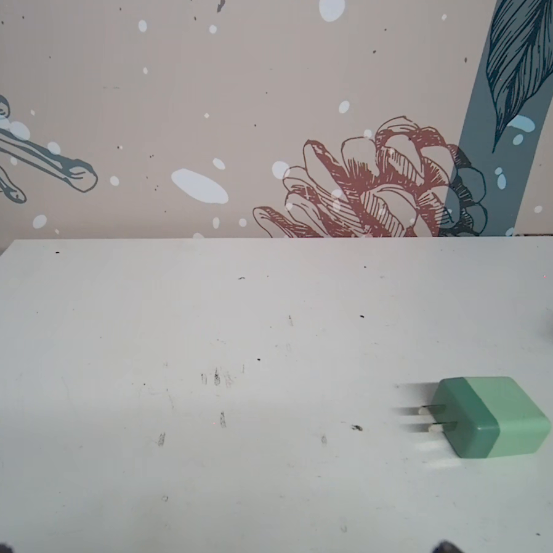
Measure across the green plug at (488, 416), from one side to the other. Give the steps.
Actual span ≈ 4.4 cm
Edge pixels: (488, 377), (490, 457)
Apparent span = √((490 - 488)² + (457 - 377)²) = 80 px
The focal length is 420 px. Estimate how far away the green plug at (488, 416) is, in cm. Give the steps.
Distance = focal length · actual span / apparent span = 420 · 4.4 / 80 = 23.1 cm
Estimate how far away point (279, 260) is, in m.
0.429
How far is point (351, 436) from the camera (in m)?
0.256
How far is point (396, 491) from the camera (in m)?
0.227
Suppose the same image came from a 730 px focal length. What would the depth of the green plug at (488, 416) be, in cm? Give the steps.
Distance = focal length · actual span / apparent span = 730 · 4.4 / 80 = 40.2 cm
